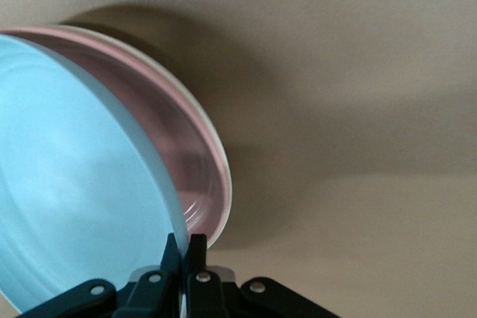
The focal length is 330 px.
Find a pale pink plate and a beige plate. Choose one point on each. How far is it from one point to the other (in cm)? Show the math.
Pale pink plate: pixel (191, 146), depth ≈ 19.3 cm
Beige plate: pixel (228, 195), depth ≈ 18.8 cm
Offset across the image ≈ 3.5 cm
Depth offset = 19.3 − 18.8 = 0.5 cm
Distance = √(offset across the image² + depth offset²) = √(3.5² + 0.5²) = 3.5 cm
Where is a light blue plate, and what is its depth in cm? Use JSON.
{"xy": [47, 180], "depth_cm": 18.5}
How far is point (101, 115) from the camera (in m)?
0.147
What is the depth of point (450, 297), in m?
0.230
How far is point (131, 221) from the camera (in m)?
0.170
